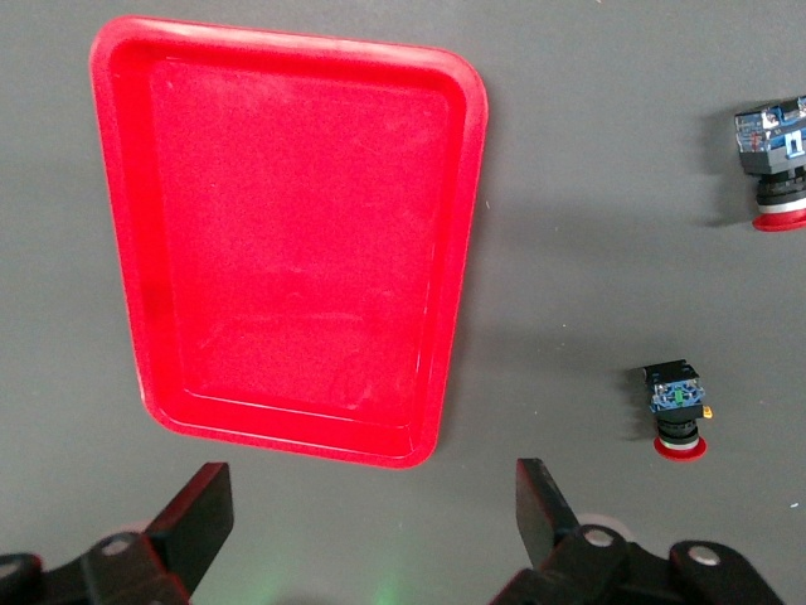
How far forward until the jaws are level with the red tray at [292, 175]?
(A) 212 millimetres (B) 108 millimetres

A

I need to center on the red tray. Shift left or right?
(A) left (B) right

A

Work out whether, in its camera frame, the gripper shifts up or down to point straight at the red tray.
(A) down (B) up

B

